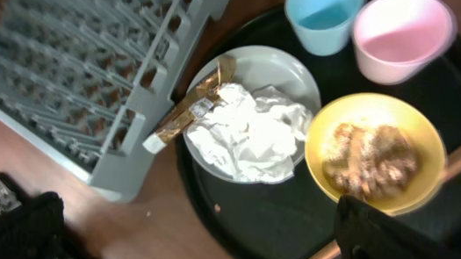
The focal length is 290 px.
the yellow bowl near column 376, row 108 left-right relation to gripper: right
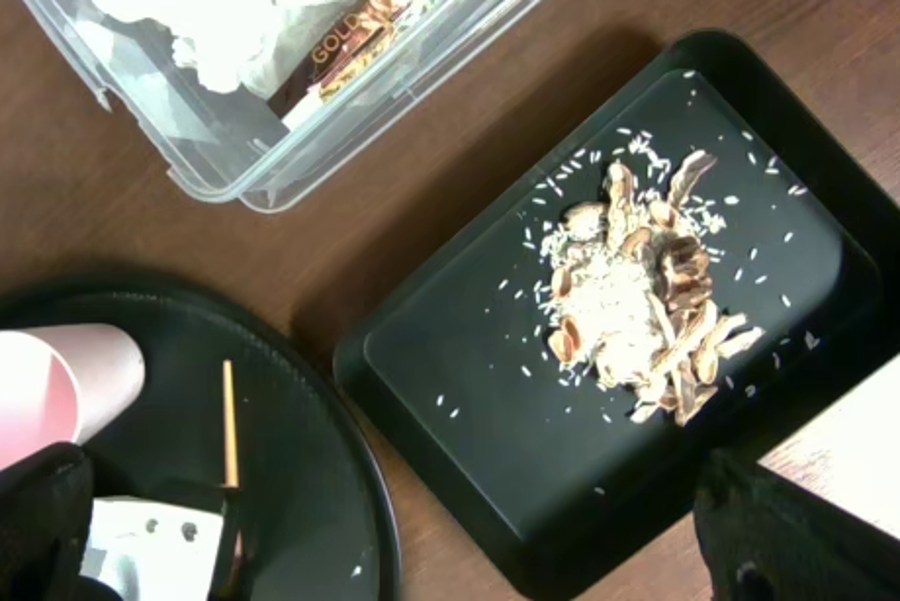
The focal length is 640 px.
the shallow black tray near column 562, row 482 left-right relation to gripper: right
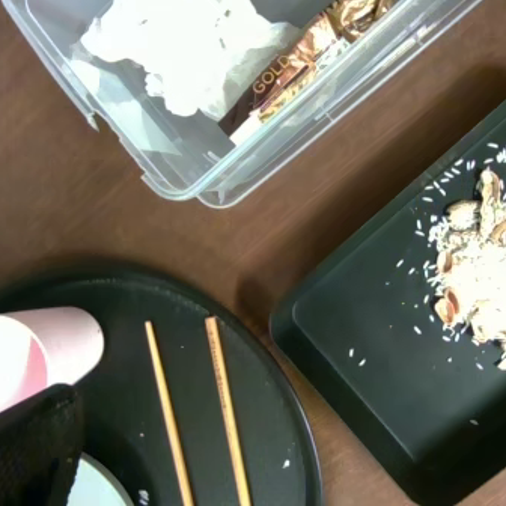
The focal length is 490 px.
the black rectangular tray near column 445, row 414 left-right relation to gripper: right
